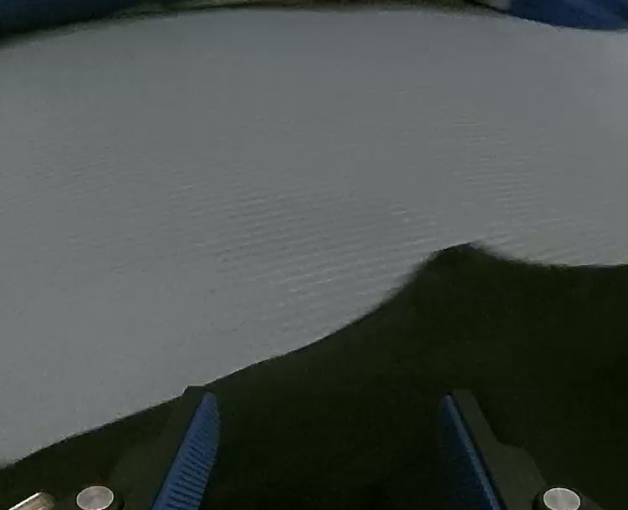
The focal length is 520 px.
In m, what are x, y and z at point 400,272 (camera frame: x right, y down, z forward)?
(0.042, 0.008, 0.247)

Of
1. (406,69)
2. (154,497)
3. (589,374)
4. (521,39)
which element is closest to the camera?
(154,497)

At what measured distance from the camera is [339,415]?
179 millimetres

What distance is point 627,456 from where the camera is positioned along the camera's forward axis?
0.181 m

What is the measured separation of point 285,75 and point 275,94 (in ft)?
0.087

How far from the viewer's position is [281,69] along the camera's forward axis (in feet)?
1.161

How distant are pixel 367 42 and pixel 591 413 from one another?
32.2 cm

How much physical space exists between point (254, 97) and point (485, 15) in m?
0.285

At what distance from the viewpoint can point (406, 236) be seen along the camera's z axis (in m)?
0.261

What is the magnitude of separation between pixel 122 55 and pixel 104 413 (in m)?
0.281

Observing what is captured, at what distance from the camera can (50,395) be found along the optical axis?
191mm

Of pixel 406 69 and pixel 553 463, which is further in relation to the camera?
pixel 406 69

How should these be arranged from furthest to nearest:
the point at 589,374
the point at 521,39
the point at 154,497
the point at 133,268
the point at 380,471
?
the point at 521,39, the point at 133,268, the point at 589,374, the point at 380,471, the point at 154,497

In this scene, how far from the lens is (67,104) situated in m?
0.315

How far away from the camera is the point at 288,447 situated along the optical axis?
16.9 centimetres

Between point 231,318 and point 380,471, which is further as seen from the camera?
point 231,318

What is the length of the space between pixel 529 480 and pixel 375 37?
0.389 m

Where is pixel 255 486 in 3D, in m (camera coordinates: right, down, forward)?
(-0.020, 0.077, 0.158)

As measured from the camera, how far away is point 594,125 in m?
0.352

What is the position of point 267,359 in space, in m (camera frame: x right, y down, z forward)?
(-0.019, 0.042, 0.203)

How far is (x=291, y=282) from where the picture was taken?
23.8 centimetres

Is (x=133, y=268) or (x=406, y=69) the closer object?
(x=133, y=268)

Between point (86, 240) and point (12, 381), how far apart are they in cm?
8.2
